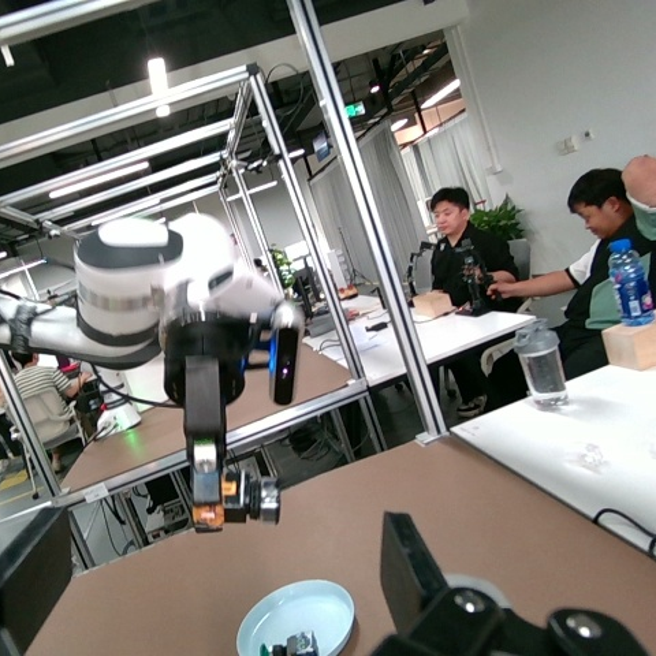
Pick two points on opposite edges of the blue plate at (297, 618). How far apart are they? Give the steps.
Actual size: about 16.6 cm
Opposite edges: (245, 618), (351, 618)
Apparent size = 351 - 245 = 106 px
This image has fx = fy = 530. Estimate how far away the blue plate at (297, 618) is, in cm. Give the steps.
Distance from the camera = focal length * actual size / apparent size = 530 * 16.6 / 106 = 83.0 cm
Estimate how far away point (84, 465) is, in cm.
206.5
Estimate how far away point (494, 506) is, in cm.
93.0
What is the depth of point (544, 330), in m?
1.22
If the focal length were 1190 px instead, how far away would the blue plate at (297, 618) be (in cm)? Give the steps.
Distance from the camera = focal length * actual size / apparent size = 1190 * 16.6 / 106 = 186.4 cm
